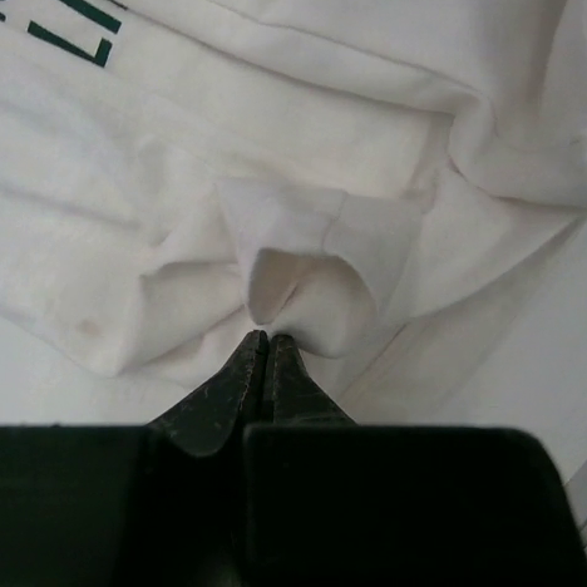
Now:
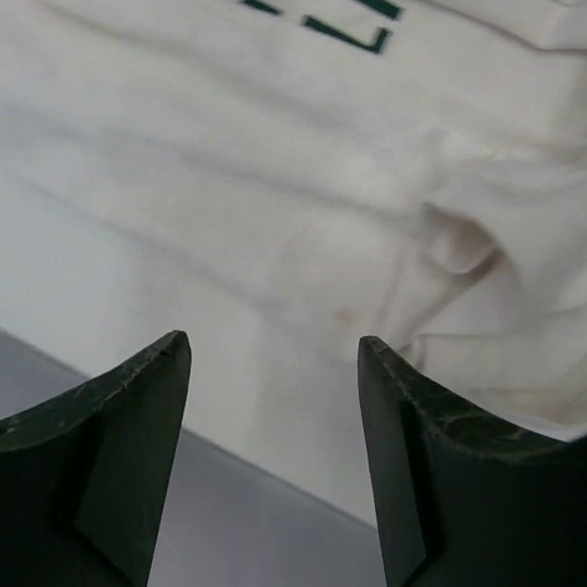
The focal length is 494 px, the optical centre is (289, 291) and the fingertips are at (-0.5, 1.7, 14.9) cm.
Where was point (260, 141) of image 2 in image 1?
out of view
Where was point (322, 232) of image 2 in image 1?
[53, 238]
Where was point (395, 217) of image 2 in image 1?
[125, 226]
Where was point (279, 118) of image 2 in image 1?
[6, 125]
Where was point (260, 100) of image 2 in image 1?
out of view
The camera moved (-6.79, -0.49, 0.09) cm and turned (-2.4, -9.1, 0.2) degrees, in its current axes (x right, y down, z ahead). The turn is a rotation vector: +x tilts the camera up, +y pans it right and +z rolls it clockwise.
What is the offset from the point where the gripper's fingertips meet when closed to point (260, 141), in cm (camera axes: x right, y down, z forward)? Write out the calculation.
Same point in image 1: out of view, so can't triangulate
Depth by eye: about 18.2 cm
Right of the camera = (x - centre x) * depth / focal length = (260 - 289) * 18.2 / 494 = -1.1 cm
Down from the camera = (y - centre y) * depth / focal length = (141 - 291) * 18.2 / 494 = -5.5 cm
From the fingertips = (right, down, depth) - fingertips = (-1.1, -5.5, 18.2) - (-0.5, 1.7, 14.9) = (-0.6, -7.2, 3.3) cm
Would the fingertips close on that exact spot? no
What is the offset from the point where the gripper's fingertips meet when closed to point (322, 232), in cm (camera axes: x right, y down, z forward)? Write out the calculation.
Same point in image 1: (53, 238)
Lens distortion: small
Without the rotation = (53, 238) rotated by (2.4, 9.1, -0.2) degrees = (142, 221)
Disparity in x = 142 - 322 = -180 px
Pixels from centre = 142 - 289 = -147 px
Depth = (focal length * move right - pixels from centre * move ahead) / disparity = (494 * (-6.79) - (-147) * 0.09) / (-180) = (-3354.26 - (-13.23)) / (-180) = -3341.03 / (-180) = 18.6 cm
Right of the camera = (x - centre x) * depth / focal length = (322 - 289) * 18.6 / 494 = 1.2 cm
Down from the camera = (y - centre y) * depth / focal length = (232 - 291) * 18.6 / 494 = -2.2 cm
From the fingertips = (right, down, depth) - fingertips = (1.2, -2.2, 18.6) - (-0.5, 1.7, 14.9) = (1.7, -3.9, 3.7) cm
Would the fingertips close on that exact spot? no
